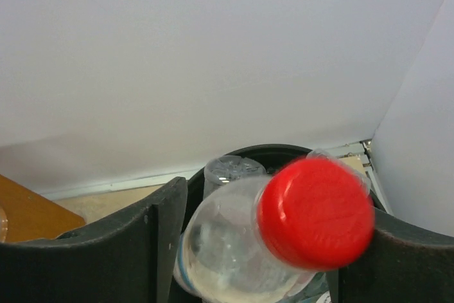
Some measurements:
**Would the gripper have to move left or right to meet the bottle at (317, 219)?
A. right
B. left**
A

